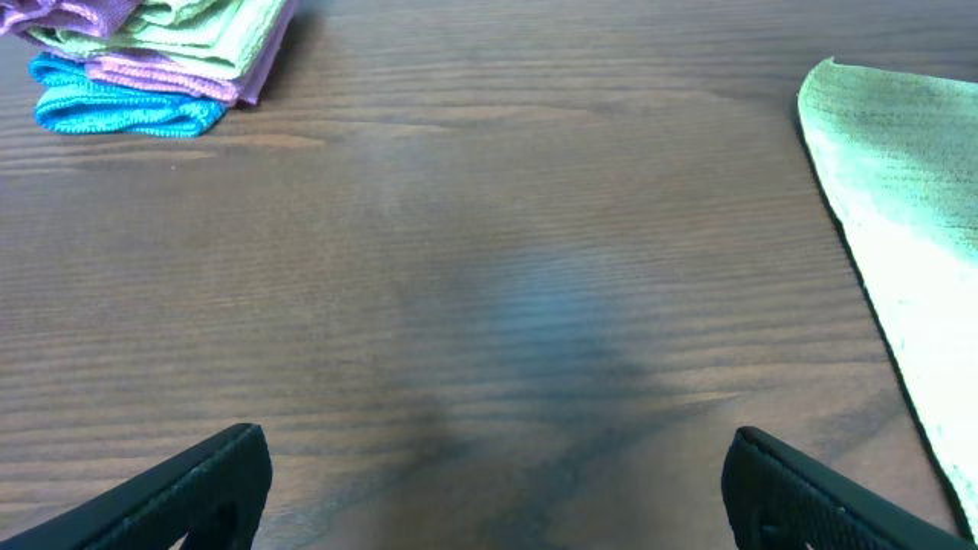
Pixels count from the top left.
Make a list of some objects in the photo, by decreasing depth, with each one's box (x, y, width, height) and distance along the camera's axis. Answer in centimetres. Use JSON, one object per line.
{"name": "light green cloth", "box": [799, 60, 179, 470], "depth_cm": 27.5}
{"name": "light green cloth", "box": [28, 0, 258, 79], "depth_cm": 26.2}
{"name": "blue folded cloth", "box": [31, 53, 195, 85], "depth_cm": 26.1}
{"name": "purple folded cloth", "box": [86, 0, 212, 105], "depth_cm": 25.6}

